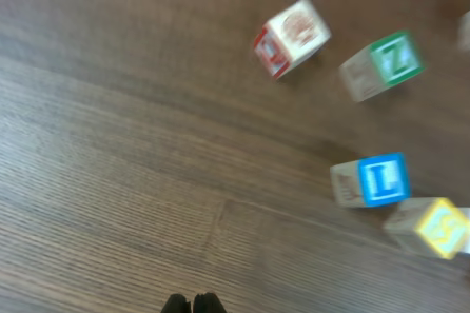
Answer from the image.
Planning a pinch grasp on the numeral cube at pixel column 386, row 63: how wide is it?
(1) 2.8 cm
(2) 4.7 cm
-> (1)
